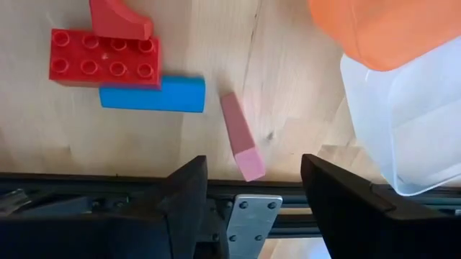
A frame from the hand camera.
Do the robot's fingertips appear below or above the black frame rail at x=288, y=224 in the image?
Above.
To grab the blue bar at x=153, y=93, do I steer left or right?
Left.
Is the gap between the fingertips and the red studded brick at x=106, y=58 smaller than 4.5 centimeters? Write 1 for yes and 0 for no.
0
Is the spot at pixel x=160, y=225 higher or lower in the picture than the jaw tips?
Lower.
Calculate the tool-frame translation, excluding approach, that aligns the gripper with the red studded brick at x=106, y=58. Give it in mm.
Left by 87 millimeters / up by 46 millimeters.
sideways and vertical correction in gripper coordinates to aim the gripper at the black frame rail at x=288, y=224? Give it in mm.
Right by 58 millimeters / down by 150 millimeters.
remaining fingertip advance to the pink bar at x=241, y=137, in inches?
Roughly 1.4 inches.
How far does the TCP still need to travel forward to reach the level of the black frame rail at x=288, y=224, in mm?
Roughly 126 millimeters.
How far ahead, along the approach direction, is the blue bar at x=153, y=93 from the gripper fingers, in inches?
Roughly 2.9 inches.
